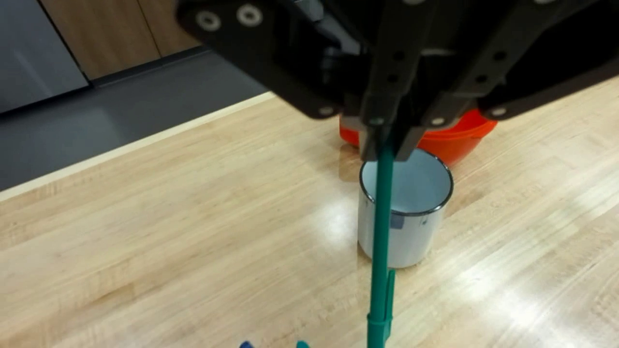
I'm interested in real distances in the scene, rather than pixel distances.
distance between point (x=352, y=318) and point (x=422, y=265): 3.5 inches
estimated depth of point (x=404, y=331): 12.2 inches
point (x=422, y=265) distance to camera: 13.9 inches
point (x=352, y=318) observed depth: 12.6 inches
